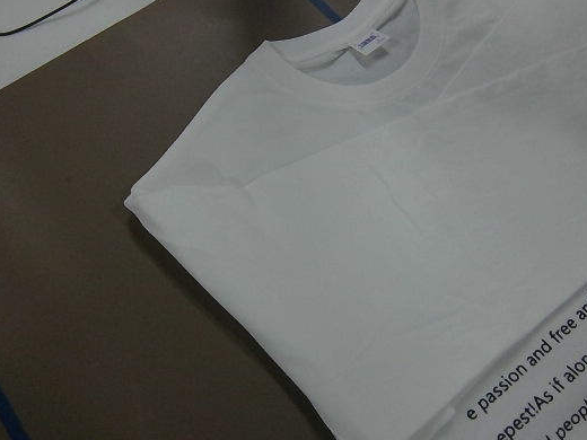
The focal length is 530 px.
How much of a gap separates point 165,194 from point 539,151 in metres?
0.30

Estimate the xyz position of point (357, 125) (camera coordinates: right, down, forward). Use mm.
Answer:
(53, -79, 438)

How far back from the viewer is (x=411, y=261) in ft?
1.28

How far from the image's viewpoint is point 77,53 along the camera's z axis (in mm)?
468

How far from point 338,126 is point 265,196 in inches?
3.45

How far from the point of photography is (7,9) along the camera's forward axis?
2.048ft

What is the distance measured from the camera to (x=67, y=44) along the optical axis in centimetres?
60.3

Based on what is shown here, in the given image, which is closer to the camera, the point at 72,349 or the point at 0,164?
the point at 72,349

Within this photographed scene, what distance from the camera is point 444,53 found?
1.539 feet

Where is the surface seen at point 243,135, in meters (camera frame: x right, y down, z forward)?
(-0.042, -0.070, 0.434)

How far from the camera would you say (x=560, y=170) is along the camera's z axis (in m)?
0.42

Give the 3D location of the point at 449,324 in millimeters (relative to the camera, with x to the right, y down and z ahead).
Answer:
(110, 73, 371)

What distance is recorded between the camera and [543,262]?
0.39 meters

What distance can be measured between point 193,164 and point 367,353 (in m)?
0.20

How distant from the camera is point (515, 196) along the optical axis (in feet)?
1.35

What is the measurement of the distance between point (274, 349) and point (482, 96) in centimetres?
27.5

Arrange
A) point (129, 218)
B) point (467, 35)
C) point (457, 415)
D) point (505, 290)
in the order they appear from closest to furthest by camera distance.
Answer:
point (457, 415), point (505, 290), point (129, 218), point (467, 35)

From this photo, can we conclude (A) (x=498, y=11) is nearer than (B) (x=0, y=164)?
No

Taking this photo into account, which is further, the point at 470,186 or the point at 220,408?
the point at 470,186

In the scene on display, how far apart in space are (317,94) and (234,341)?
0.721ft

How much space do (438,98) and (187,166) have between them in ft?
0.72

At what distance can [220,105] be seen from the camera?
0.45m

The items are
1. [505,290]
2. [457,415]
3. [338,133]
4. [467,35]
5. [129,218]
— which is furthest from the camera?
[467,35]
